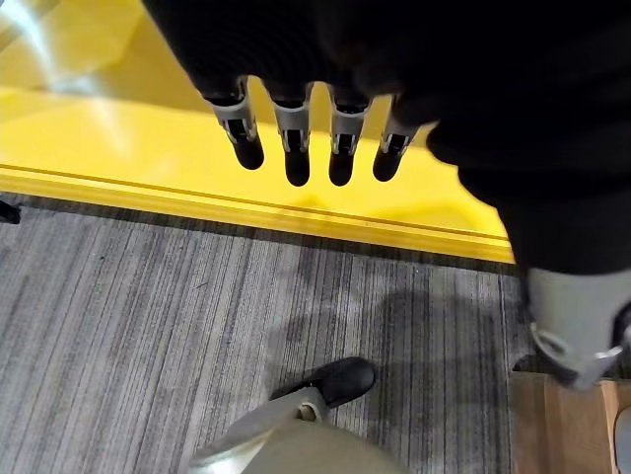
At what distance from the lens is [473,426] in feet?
2.006

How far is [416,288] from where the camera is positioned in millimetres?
691

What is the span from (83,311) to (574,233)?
2.753 ft

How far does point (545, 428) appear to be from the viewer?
1.710ft

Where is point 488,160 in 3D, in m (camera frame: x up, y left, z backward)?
(0.026, -0.045, -0.085)

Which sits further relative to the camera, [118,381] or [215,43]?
[118,381]

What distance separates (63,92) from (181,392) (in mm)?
555

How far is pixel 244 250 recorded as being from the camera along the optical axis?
713mm

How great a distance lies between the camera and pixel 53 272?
2.289ft

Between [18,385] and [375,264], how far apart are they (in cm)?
78.7

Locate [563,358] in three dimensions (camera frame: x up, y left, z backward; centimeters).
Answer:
(-4.4, -10.2, -13.0)

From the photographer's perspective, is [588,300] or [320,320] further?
[320,320]

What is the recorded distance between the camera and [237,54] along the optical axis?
0.291 ft

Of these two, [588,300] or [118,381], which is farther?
[118,381]

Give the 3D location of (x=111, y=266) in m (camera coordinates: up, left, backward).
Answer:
(-0.026, 0.477, -0.702)

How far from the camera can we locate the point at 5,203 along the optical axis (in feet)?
2.365

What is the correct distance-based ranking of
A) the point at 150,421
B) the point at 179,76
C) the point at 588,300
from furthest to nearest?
the point at 150,421
the point at 179,76
the point at 588,300

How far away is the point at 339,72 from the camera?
0.298 feet

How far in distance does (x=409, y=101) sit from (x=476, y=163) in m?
0.026

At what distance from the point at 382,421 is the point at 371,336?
0.163 metres

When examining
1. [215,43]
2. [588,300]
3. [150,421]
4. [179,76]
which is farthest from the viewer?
[150,421]

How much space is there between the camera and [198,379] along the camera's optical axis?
636 mm

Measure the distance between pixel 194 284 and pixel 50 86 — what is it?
0.412 metres
